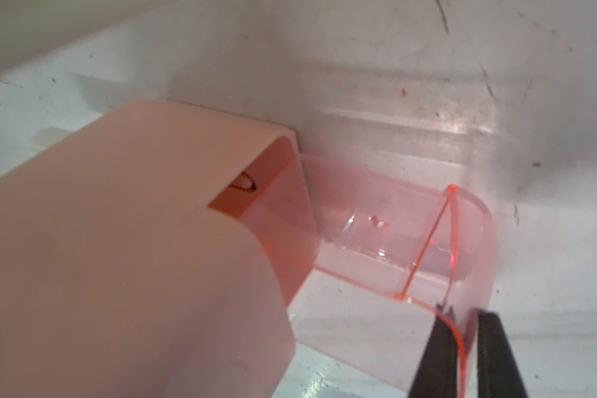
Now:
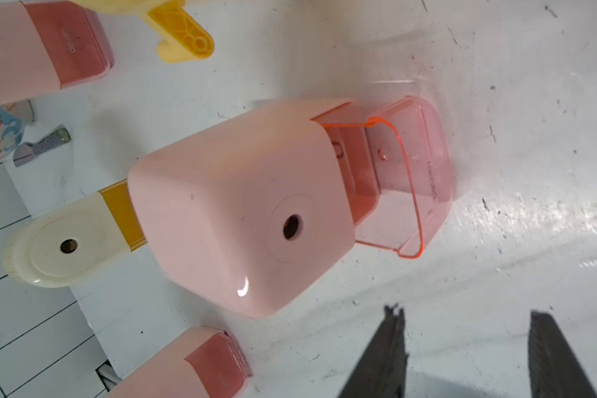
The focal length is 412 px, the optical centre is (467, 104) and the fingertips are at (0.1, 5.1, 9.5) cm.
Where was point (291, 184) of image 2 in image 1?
[205, 365]
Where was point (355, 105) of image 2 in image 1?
[293, 147]
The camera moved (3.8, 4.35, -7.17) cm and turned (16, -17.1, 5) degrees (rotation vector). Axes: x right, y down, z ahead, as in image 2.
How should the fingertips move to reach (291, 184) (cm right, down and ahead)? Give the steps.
Match in image 1: (205, 365)
Lens distortion: small
Corrected for the turn = (205, 365) rotated by (-16, 17.1, -5) degrees = (343, 530)
Parallax in y = 530 - 184 = 346 px
Pixels from centre = 530 - 104 = 426 px
Depth = (focal length * move down - pixels from centre * move ahead) / parallax = (412 * 4.35 - 426 * (-7.17)) / 346 = (1792.2 - (-3054.42)) / 346 = 4846.62 / 346 = 14.0 cm
Right of the camera: about -6.0 cm
Down from the camera: about 2.5 cm
Offset = (right, down, depth) - fingertips = (-6.0, 2.5, 14.0) - (0.1, 5.1, 9.5) = (-6.1, -2.6, 4.5) cm
Would the fingertips close on that exact spot? no
